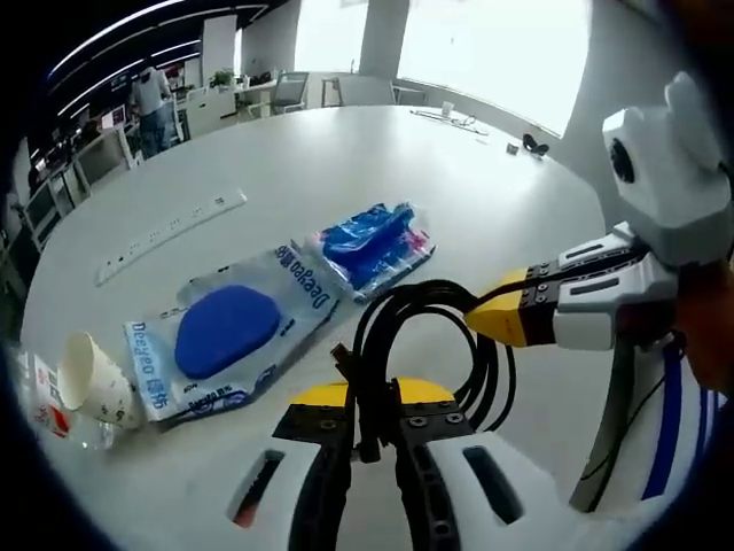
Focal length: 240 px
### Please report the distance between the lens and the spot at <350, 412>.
3.2 in.

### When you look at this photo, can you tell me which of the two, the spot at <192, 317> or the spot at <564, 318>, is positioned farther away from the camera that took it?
Probably the spot at <192, 317>.

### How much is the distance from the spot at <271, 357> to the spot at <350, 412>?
I get 4.7 in.

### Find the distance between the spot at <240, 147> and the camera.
Somewhere near 19.2 in.

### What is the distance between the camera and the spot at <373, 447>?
Close to 3.8 in.

